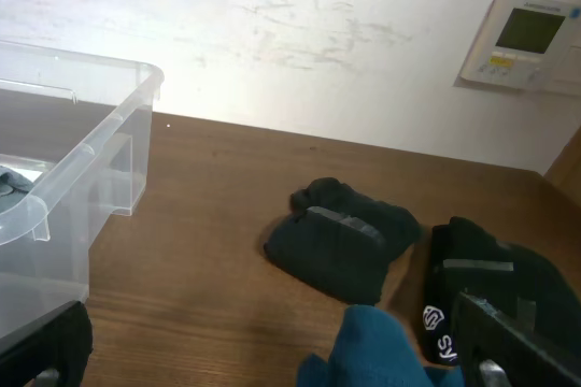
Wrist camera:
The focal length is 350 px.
<question>How far should I advance the hand so its fingertips are level with the blue garment at pixel (372, 359)? (in centimeters) Roughly is fine.</question>
<answer>4 centimetres</answer>
<question>need to line up on the blue garment at pixel (372, 359), how much each way
(in centimeters) Roughly is fine.</question>
<answer>right 5 centimetres, then down 6 centimetres</answer>
